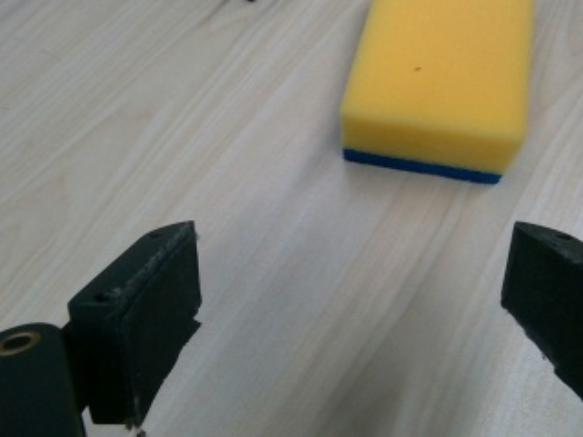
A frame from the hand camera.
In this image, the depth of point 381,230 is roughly 167 millimetres.
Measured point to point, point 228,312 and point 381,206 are 79 millimetres apart.
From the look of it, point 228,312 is 164 millimetres from the camera.
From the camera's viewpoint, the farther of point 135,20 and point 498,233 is point 135,20.
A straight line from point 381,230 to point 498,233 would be 48 millimetres long.
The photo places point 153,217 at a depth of 188 millimetres.
